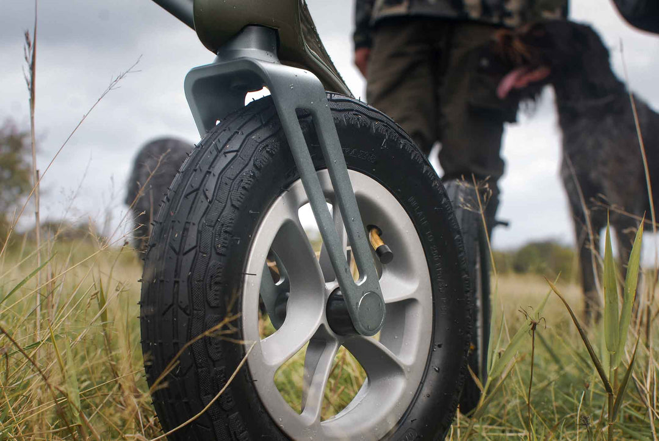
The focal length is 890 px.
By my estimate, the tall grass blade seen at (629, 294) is 77.3 centimeters from the camera.
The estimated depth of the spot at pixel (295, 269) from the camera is 77.1 centimeters.
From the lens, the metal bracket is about 73.6 centimeters away.
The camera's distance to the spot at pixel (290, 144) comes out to 72.9 centimeters.
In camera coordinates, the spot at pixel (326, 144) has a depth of 75.0 centimeters.
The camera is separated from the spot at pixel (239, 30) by 75.0 centimeters.
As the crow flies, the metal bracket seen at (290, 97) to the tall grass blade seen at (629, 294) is 33.8 centimeters.
